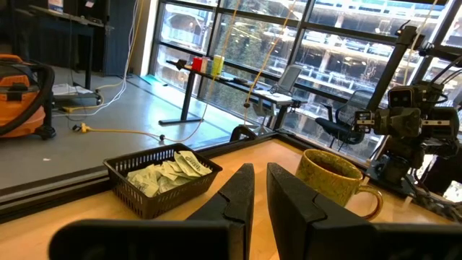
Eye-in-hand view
Determine the physical width of the black bin. (Unit: m) Digits only. 0.169
Is it the black bin or the mug that's farther from the camera? mug
Report the point-to-point distance between the black bin at [148, 206] and the mug at [326, 172]. (Unit: m) Digits only. 0.265
